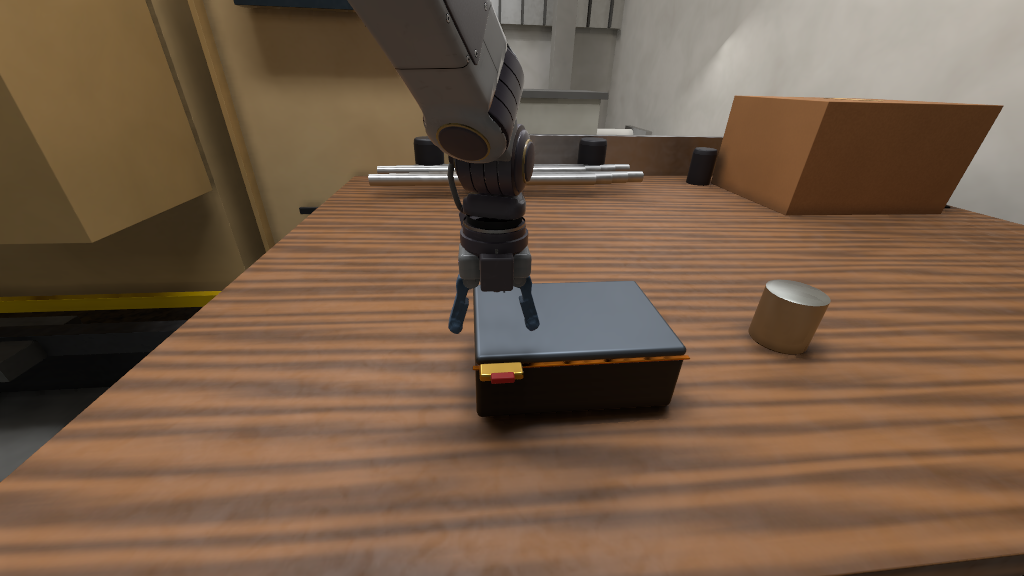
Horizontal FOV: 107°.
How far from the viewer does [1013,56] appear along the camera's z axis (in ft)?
4.89

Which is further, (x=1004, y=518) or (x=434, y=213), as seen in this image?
(x=434, y=213)

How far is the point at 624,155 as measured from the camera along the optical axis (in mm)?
1792

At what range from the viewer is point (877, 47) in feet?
6.50

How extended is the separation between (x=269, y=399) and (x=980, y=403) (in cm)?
101.3

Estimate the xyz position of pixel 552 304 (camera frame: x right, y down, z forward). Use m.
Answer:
(0.059, 0.024, 0.557)

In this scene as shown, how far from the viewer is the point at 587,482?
426 mm

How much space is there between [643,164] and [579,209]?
0.70 metres

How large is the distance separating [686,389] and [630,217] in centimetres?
82.0

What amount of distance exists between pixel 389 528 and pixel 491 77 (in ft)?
1.36

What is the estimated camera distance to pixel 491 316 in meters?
0.53

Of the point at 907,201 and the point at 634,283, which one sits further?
the point at 907,201

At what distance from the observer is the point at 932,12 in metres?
1.74

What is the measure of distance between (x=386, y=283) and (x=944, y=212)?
199.0 cm

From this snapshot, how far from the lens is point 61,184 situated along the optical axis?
1.02 m

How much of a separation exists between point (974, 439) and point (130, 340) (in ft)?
7.83

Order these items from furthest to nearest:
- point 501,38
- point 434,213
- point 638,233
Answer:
1. point 434,213
2. point 638,233
3. point 501,38

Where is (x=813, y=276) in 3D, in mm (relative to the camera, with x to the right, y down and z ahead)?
(720, -27, 906)

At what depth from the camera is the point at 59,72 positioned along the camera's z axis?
3.367ft

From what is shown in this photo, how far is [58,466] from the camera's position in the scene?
0.43m

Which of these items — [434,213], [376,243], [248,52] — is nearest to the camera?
[376,243]

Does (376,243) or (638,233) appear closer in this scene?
(376,243)

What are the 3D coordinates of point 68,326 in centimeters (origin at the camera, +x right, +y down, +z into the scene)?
(-180.8, 15.7, 154.8)
